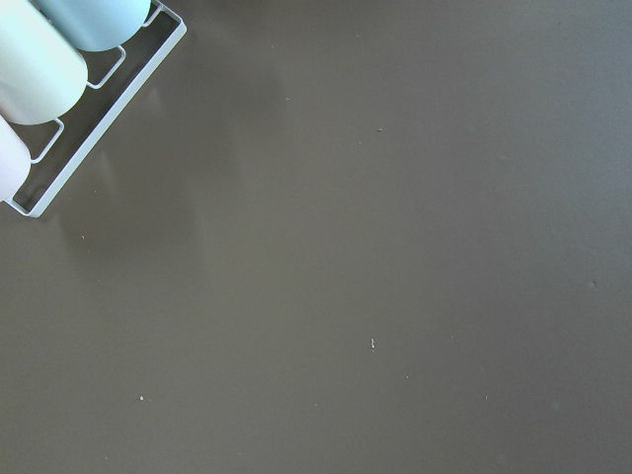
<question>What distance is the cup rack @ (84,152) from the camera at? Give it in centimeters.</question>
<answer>42.1 centimetres or so.</answer>
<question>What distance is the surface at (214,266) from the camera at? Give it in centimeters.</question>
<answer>41.3 centimetres.</answer>
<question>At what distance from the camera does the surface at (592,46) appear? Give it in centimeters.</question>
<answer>Close to 42.7 centimetres.</answer>
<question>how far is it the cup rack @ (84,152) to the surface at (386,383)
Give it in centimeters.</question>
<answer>Straight line: 34.3 centimetres.</answer>
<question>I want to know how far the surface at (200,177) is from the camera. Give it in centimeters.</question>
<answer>It's about 42.1 centimetres away.</answer>
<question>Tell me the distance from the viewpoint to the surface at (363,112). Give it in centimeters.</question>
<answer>42.4 centimetres from the camera.</answer>
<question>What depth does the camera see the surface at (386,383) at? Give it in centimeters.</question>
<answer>Its depth is about 40.3 centimetres.</answer>
